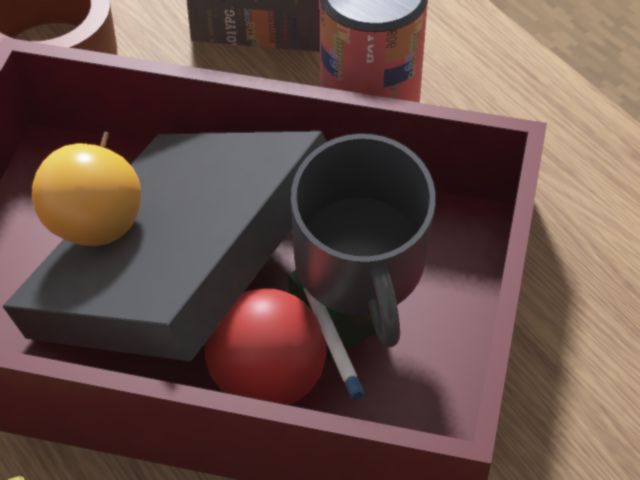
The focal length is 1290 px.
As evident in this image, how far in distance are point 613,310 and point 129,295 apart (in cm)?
31.5

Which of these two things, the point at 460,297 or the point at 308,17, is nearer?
the point at 460,297

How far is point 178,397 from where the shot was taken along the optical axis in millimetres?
709

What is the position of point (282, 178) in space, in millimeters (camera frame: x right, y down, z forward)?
(-23, -38, 784)

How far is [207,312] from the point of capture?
73.6cm

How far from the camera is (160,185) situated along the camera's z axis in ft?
2.758

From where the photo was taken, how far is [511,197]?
0.889 meters

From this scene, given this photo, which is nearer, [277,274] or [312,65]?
[277,274]

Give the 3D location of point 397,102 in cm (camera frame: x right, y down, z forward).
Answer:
(5.2, -9.1, 85.6)

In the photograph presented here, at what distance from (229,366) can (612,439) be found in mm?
236

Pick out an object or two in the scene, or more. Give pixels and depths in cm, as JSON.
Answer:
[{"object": "box", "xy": [171, 248], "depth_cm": 77.3}, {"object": "mug", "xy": [366, 219], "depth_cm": 79.8}]

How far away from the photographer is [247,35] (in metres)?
0.994

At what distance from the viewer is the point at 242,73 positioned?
0.983 meters

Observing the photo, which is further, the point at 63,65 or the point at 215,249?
the point at 63,65

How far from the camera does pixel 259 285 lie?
84.9 cm

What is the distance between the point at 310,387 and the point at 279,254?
0.429ft

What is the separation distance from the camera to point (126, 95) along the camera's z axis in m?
0.899

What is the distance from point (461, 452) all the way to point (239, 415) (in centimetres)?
12.2
